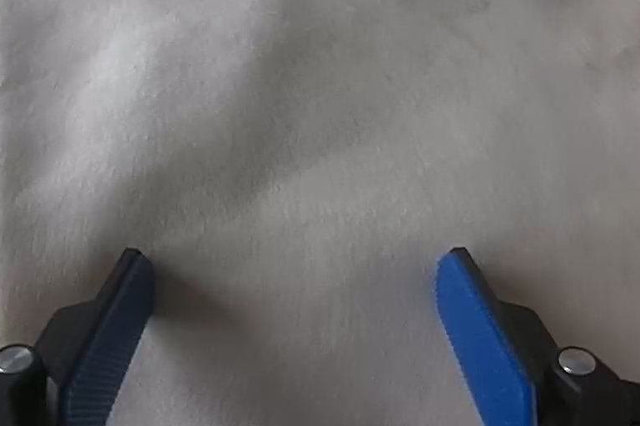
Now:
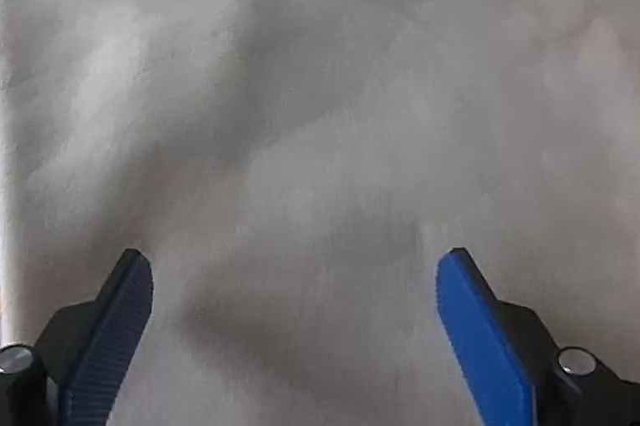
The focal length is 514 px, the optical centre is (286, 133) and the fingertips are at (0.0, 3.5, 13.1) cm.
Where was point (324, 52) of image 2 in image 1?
[355, 63]
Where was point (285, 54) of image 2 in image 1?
[313, 65]
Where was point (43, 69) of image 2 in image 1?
[41, 72]
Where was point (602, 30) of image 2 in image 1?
out of view
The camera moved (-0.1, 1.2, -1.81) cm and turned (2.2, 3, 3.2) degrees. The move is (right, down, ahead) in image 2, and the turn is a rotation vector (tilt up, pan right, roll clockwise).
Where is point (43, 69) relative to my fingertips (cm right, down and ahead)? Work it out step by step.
Same point in image 1: (41, 72)
Lens distortion: large, but it mostly cancels out here
Without the rotation = (41, 72) rotated by (-2.2, -3, -3.2) degrees = (5, 105)
Parallax in x = 5 − 43 = -38 px
Pixels from centre = 5 − 286 = -281 px
Depth = (focal length × move right − pixels from centre × move ahead) / parallax = (514 × (-0.1) − (-281) × (-1.81)) / (-38) = (-51.4 − 508.61) / (-38) = -560.01 / (-38) = 14.7 cm
Right of the camera ≈ -7.6 cm
Down from the camera ≈ -2.0 cm
Offset = (right, down, depth) − fingertips = (-7.6, -2.0, 14.7) − (0.0, 3.5, 13.1) = (-7.6, -5.5, 1.6) cm
Between the fingers? no
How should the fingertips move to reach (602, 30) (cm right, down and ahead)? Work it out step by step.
Same point in image 1: out of view, so can't triangulate
Depth by eye ≈ 15.6 cm
Right of the camera ≈ 11.3 cm
Down from the camera ≈ -3.7 cm
Offset = (right, down, depth) − fingertips = (11.3, -3.7, 15.6) − (0.0, 3.5, 13.1) = (11.3, -7.2, 2.5) cm
Between the fingers? no
